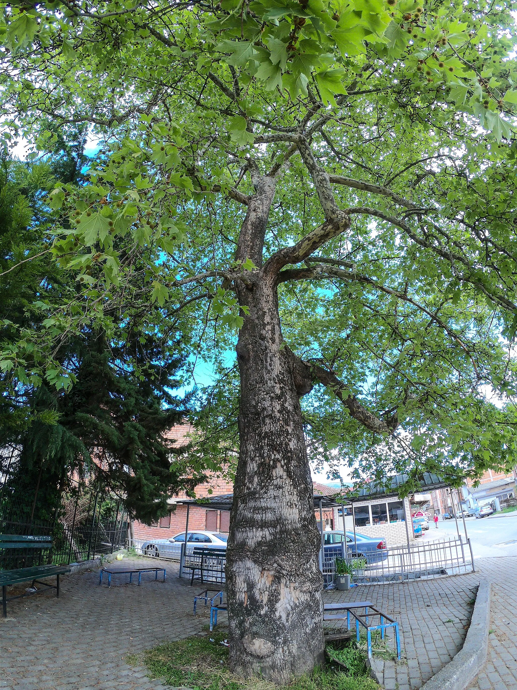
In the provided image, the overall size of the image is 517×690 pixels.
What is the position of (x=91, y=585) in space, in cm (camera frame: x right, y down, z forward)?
(-418, 599, 1117)

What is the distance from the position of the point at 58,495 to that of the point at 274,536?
7977mm

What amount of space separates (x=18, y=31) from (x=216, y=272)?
3.08 metres

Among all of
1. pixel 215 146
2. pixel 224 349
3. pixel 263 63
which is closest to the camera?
pixel 263 63

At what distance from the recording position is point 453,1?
539 centimetres

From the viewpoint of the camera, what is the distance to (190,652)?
5750 mm

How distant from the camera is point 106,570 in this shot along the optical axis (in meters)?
10.8

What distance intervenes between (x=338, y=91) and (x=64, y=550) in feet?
44.3

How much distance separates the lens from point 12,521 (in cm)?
920

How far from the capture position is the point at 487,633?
20.8 ft

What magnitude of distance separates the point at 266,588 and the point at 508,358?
488 centimetres

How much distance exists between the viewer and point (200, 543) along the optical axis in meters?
18.7

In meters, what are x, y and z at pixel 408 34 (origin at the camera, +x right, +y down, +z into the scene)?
(0.88, -1.81, 2.62)

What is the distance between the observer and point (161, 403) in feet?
40.1

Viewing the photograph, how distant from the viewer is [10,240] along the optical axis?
18.0 ft

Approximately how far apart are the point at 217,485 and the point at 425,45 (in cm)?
1156

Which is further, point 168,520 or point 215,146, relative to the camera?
point 168,520

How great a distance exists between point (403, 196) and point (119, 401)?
7.68 meters

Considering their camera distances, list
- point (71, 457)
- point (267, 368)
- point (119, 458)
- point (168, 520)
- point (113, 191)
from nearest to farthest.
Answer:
point (113, 191)
point (267, 368)
point (71, 457)
point (119, 458)
point (168, 520)

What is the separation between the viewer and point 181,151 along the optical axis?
4.07m

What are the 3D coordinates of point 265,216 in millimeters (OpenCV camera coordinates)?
(128, -2377, 8289)

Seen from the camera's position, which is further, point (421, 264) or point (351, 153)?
point (351, 153)

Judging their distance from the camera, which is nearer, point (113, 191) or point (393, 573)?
point (113, 191)
